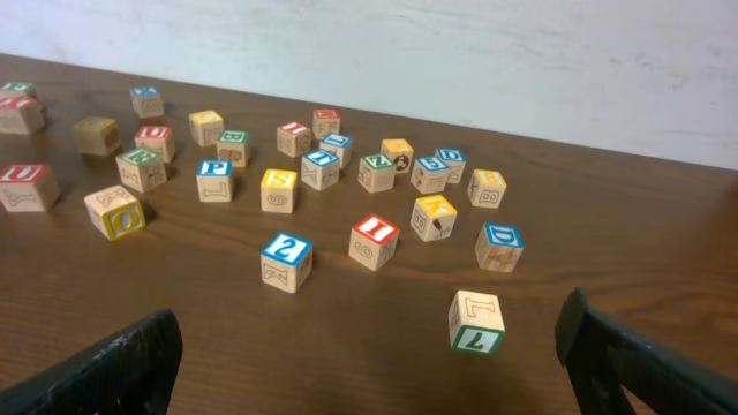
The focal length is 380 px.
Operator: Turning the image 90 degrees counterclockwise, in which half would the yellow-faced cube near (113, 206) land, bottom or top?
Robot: Bottom.
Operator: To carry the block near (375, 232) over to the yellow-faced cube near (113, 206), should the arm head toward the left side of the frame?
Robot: Yes.
